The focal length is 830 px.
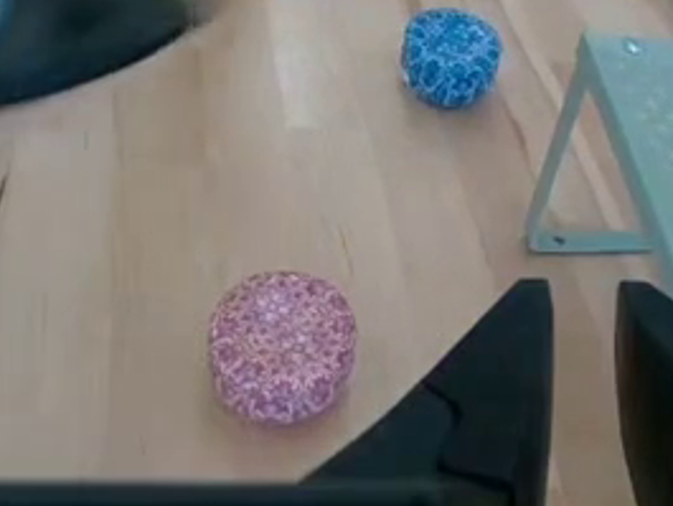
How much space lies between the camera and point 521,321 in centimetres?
8.9

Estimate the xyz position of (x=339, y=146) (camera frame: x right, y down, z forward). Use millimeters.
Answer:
(3, -63, 492)

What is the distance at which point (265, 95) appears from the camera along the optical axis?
51.3 centimetres

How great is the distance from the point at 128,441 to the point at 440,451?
33.1 centimetres

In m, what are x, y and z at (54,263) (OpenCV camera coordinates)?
(-0.129, 0.003, 0.429)

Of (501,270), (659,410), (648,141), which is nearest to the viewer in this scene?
(659,410)

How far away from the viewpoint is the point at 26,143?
0.474m

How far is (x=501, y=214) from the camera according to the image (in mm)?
469

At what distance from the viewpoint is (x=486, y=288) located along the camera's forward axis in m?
0.437

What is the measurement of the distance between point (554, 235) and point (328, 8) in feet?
0.767

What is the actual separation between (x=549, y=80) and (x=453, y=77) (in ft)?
0.304

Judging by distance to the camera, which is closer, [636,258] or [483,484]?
[483,484]

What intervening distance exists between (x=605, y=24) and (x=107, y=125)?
36.1 cm

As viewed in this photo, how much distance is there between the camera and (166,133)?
486 millimetres

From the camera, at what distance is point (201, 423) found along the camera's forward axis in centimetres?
38.3

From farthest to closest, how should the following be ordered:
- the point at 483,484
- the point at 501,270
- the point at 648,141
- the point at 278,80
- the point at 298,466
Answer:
the point at 278,80 > the point at 501,270 > the point at 298,466 > the point at 648,141 > the point at 483,484

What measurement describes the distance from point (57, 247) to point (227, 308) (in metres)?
0.109

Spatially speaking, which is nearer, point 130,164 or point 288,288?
point 288,288

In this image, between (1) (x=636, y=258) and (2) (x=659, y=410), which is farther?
(1) (x=636, y=258)

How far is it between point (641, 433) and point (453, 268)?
357 millimetres

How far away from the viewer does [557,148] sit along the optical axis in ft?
1.323

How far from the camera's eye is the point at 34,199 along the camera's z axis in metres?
0.452

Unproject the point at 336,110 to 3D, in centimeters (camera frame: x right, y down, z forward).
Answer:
(0.1, -8.7, 51.0)
